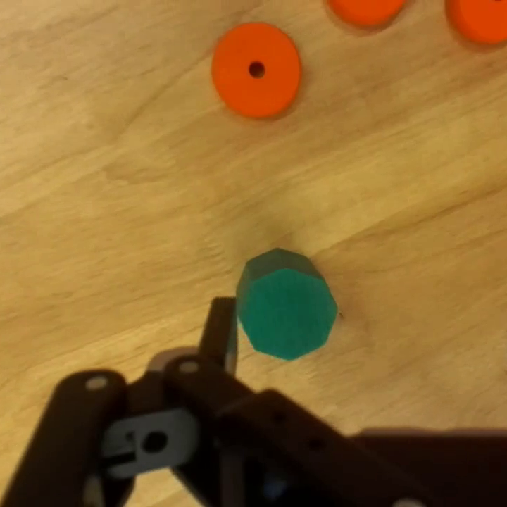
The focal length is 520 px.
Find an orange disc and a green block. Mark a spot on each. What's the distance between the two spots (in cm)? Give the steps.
Orange disc: at (255, 55), depth ~ 20.9 cm
Green block: at (286, 301), depth ~ 20.1 cm
Gap in the image plane ~ 10.0 cm
Depth gap = 20.9 - 20.1 = 0.8 cm
Straight-line distance = sqrt(gap in the image plane**2 + depth gap**2) = sqrt(10.0**2 + 0.8**2) = 10.0 cm
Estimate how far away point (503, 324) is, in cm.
25.7
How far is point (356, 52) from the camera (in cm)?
22.3
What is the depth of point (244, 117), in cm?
22.3
